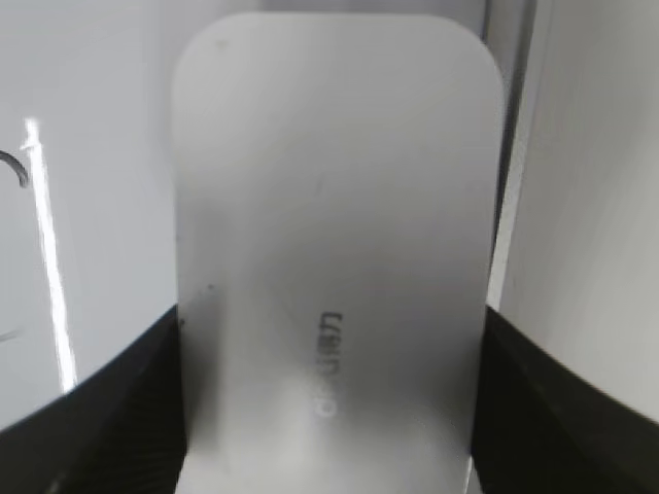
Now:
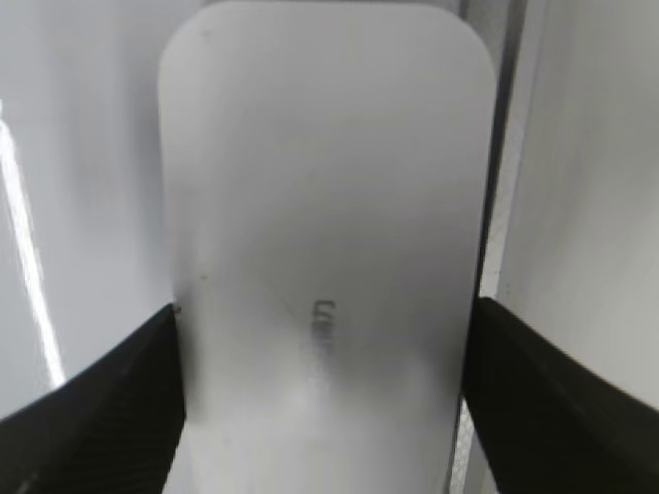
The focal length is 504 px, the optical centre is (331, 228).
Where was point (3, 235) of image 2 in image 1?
[110, 214]
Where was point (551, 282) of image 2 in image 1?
[555, 277]
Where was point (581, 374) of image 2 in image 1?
on the gripper
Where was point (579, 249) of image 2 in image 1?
[579, 250]
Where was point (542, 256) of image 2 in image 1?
[548, 255]
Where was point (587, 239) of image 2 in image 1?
[586, 241]
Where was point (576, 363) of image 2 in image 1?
on the gripper
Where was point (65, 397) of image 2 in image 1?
on the gripper
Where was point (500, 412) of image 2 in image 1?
on the gripper
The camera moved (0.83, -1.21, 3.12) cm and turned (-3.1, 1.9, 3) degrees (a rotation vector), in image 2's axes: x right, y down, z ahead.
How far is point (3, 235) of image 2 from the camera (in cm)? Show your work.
Match in image 1: (110, 214)
Lens distortion: small
Corrected for the turn = (110, 214) rotated by (3.1, -1.9, -3) degrees = (88, 198)
Shift in x = 88 - 3 = 85 px
Pixels from centre = 88 - 331 = -243 px
Depth = (focal length * move right - pixels from centre * move ahead) / shift = (504 * 0.83 - (-243) * 3.12) / 85 = (418.32 - (-758.16)) / 85 = 1176.48 / 85 = 13.8 cm
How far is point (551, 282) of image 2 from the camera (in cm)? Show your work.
Match in image 1: (555, 277)
Lens distortion: small
Corrected for the turn = (555, 277) rotated by (3.1, -1.9, -3) degrees = (536, 238)
Shift in y = 238 - 282 = -44 px
Pixels from centre = 238 - 228 = 10 px
Depth = (focal length * move down - pixels from centre * move ahead) / shift = (504 * (-1.21) - 10 * 3.12) / (-44) = (-609.84 - 31.2) / (-44) = -641.04 / (-44) = 14.6 cm
